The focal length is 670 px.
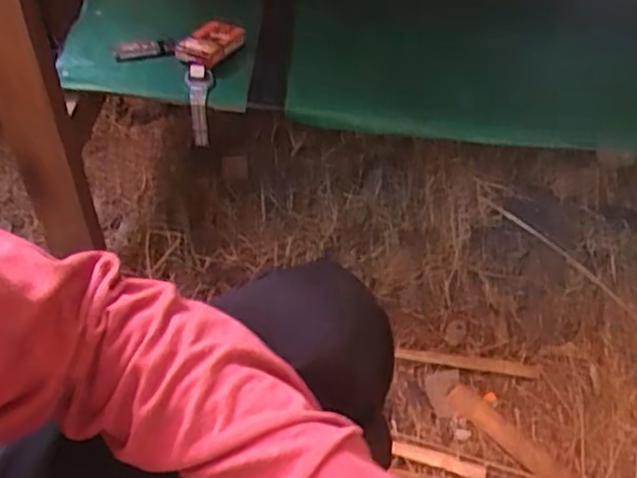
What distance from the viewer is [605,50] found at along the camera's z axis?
105.4cm

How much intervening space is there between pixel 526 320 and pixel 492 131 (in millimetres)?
360

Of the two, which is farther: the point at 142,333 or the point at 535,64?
the point at 535,64

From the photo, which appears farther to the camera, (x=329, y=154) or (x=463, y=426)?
(x=329, y=154)

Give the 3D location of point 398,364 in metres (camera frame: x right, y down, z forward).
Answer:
(0.111, 0.175, 0.931)

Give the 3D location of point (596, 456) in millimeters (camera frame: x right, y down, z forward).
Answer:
(363, 285, 872)

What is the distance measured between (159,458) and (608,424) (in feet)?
2.440

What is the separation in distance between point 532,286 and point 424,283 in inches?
7.08

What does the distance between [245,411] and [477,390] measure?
661mm

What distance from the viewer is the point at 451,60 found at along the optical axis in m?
1.147

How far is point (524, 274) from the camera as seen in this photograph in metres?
1.037

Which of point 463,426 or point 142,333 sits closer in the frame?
point 142,333

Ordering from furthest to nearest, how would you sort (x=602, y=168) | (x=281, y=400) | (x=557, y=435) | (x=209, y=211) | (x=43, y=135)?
(x=602, y=168), (x=209, y=211), (x=557, y=435), (x=43, y=135), (x=281, y=400)

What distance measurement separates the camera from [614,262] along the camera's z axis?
3.401ft

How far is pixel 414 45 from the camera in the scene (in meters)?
1.142

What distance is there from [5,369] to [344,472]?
164 millimetres

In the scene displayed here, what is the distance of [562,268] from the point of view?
1.038 metres

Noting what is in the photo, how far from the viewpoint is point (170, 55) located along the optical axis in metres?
0.786

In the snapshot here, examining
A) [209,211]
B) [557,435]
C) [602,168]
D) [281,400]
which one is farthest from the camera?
[602,168]

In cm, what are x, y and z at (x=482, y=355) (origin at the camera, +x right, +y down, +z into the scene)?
(23.1, 16.4, 94.0)

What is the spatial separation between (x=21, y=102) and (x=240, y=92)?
0.243 m

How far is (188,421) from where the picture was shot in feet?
1.090

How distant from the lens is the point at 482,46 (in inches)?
43.10
